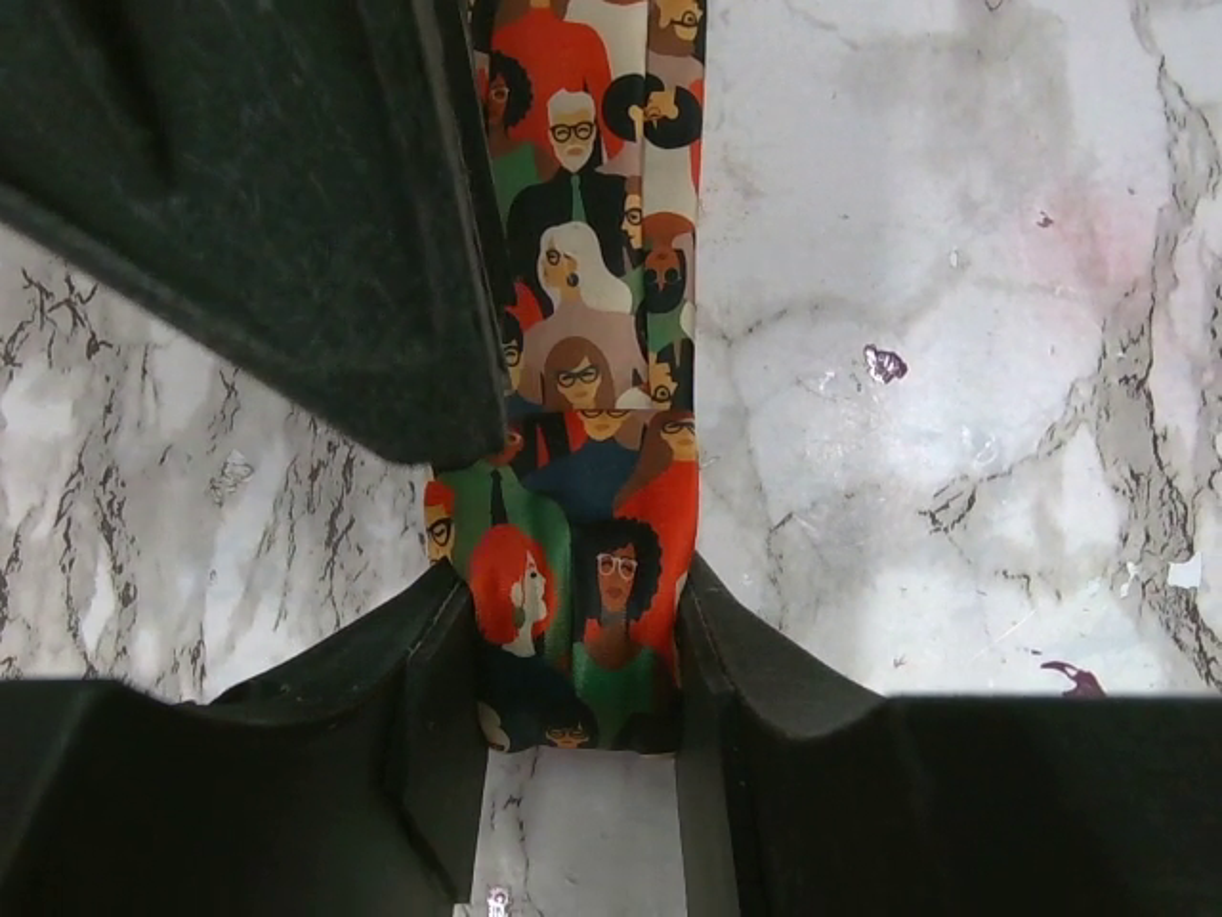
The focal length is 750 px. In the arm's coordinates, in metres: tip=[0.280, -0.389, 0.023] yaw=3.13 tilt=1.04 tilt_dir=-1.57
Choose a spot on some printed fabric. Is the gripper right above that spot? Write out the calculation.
Printed fabric: pixel (566, 530)
Where the gripper would land: (584, 561)
Gap right in the image ≈ -0.001 m
Gap up in the image ≈ 0.004 m
Image right, in the arm's axes = (cos(yaw), sin(yaw)) = (cos(3.13), sin(3.13)) = (-1.000, 0.012)
Image up, in the arm's axes = (-sin(yaw), cos(yaw)) = (-0.012, -1.000)
Move = gap right × image right + gap up × image up = -0.001 × (-1.000, 0.012) + 0.004 × (-0.012, -1.000) = (0.001, -0.004) m
New position = tip + move = (0.280, -0.389) + (0.001, -0.004) = (0.281, -0.393) m
Distance to move = √(0.001² + (-0.004)²) = 0.004 m
Lined up (within 0.02 m)? 0.004 < 0.02, so yes
